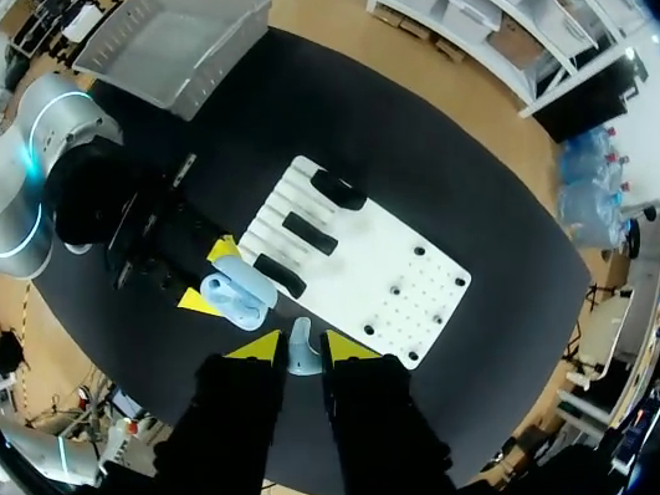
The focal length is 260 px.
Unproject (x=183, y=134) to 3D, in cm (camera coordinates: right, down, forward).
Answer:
(-20.8, -16.1, 30.9)

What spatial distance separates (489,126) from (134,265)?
1.60 metres

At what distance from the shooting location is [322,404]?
1.076 ft

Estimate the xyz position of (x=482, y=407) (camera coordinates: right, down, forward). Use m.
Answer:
(0.283, 0.292, 0.354)

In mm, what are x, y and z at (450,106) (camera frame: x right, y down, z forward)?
(654, -739, 1146)

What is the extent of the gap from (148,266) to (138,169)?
2.77 inches

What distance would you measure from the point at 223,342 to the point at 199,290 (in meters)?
0.19

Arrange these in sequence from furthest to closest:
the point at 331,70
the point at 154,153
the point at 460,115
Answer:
the point at 460,115 > the point at 331,70 > the point at 154,153

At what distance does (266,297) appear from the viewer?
0.14m

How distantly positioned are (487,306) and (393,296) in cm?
16.9

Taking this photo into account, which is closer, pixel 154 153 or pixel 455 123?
pixel 154 153

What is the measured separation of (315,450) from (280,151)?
0.45 metres

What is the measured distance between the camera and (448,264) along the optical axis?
33.7 centimetres

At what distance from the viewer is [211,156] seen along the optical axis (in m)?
0.31

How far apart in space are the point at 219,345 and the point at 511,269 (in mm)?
454

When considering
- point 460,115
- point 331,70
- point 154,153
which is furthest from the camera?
point 460,115

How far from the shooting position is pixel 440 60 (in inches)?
44.99

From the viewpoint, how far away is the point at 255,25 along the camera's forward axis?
0.28m

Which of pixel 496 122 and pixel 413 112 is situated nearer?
pixel 413 112

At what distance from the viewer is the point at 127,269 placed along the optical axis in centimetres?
15.0

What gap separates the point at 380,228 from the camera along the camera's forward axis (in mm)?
328

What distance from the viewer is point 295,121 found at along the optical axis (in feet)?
1.06

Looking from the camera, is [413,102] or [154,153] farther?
[413,102]
